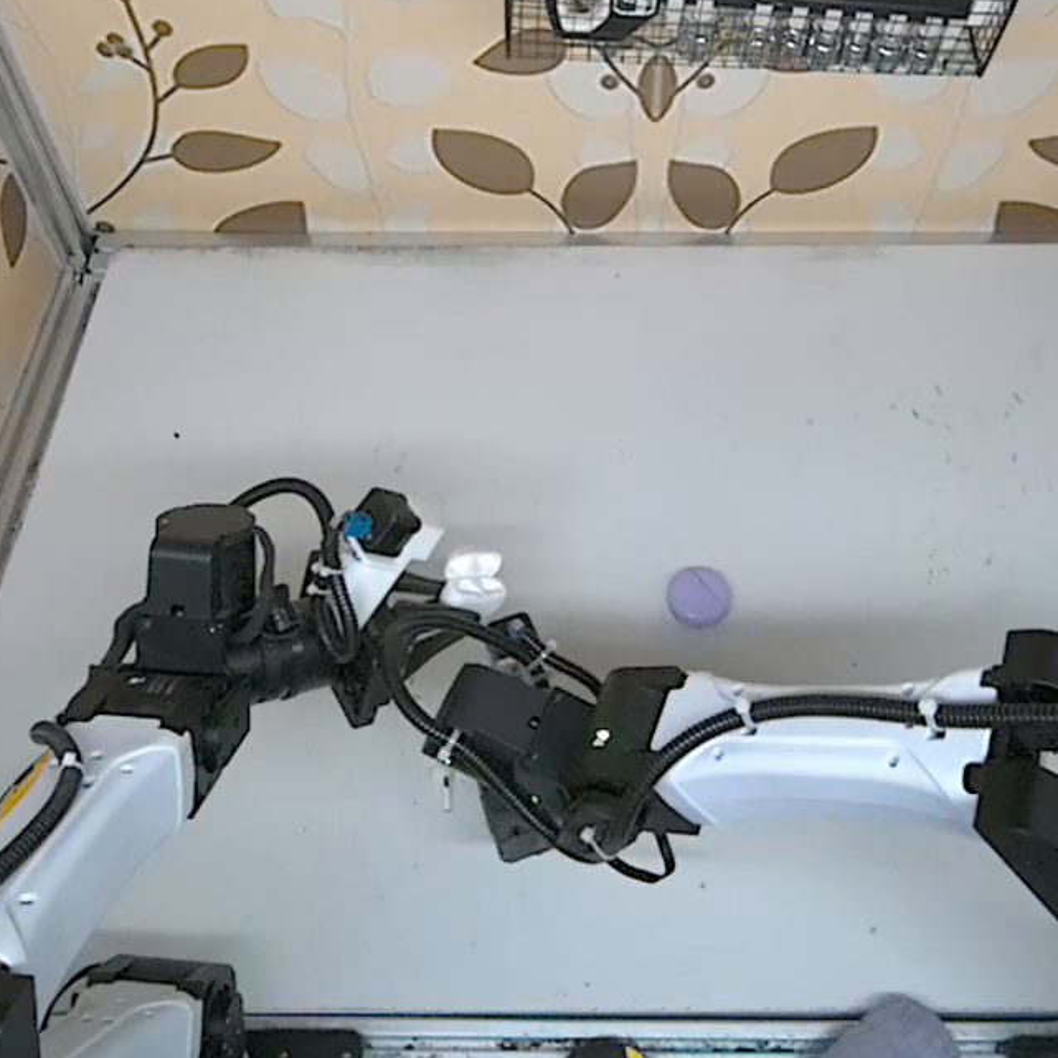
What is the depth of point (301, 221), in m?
1.257
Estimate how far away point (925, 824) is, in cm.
51.1
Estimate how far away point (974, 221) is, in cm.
124.2
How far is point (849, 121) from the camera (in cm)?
116.8
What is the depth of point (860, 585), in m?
0.986
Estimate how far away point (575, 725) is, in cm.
68.1
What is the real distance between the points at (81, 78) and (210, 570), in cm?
64.5
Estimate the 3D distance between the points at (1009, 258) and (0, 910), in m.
1.048
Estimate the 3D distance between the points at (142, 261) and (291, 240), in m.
0.149
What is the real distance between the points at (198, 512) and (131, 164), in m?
0.617
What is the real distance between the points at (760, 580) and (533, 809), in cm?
37.1
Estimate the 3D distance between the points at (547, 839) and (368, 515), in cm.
20.7
